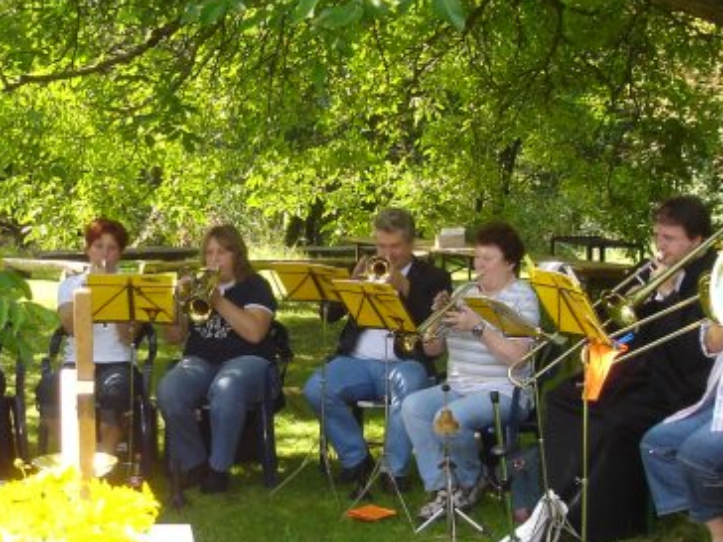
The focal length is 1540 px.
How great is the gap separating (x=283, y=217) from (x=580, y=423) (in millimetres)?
15234

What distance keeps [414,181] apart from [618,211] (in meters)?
2.02

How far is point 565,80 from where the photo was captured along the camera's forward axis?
1312 cm

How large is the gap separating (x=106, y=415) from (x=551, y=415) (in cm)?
252

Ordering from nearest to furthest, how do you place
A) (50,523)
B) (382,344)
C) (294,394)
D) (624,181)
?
(50,523)
(382,344)
(294,394)
(624,181)

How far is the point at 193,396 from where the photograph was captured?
28.5 feet

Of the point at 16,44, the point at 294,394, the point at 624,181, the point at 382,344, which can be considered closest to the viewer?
the point at 382,344

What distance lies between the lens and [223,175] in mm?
15398

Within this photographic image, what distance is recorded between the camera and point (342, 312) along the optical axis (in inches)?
363

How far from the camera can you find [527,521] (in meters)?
7.34

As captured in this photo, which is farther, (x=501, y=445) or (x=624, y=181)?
(x=624, y=181)

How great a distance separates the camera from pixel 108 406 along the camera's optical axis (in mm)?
8638

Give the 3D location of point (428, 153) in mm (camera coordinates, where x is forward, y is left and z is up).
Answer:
(15367, -649, 1157)

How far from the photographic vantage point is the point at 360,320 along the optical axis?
831 cm

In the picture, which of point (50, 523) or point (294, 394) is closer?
point (50, 523)

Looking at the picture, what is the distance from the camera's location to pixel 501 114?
13.0m

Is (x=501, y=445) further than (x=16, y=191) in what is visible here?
No

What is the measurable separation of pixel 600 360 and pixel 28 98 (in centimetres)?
867

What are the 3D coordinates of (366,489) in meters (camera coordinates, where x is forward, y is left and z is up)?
(8.48, -0.03, -1.20)

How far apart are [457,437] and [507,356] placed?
0.55 meters

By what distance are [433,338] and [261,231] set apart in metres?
16.5

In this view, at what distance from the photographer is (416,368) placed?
862cm

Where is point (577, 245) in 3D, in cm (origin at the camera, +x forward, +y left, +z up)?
(1839, -251, 30)
